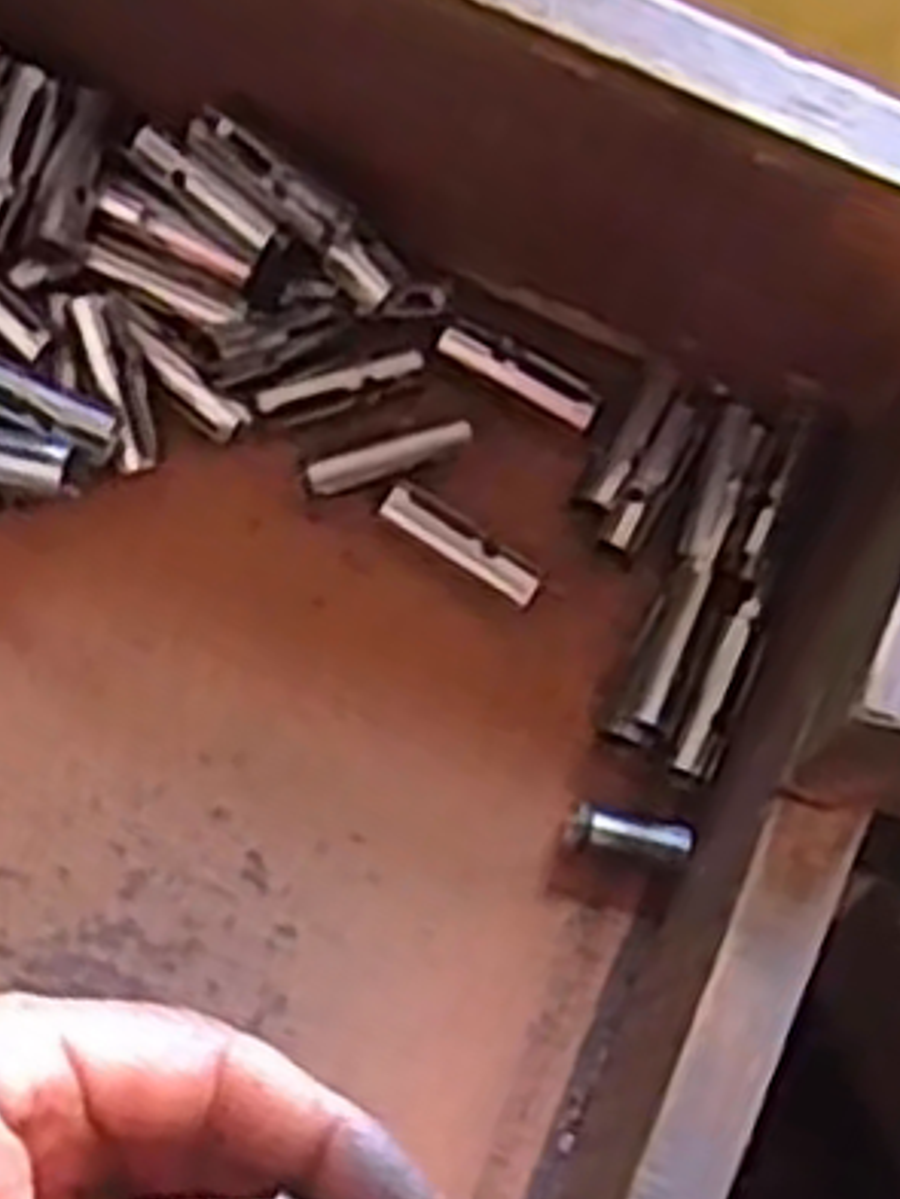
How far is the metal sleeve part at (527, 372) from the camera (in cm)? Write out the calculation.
Opposite edges: (439, 332), (596, 415)
True size: about 3.8 cm
Size in the image = sqrt((596 - 439)^2 + (415 - 332)^2) = 178 px
Focal length: about 1840 px
Depth = focal length * true size / size in the image = 1840 * 3.8 / 178 = 39.3 cm
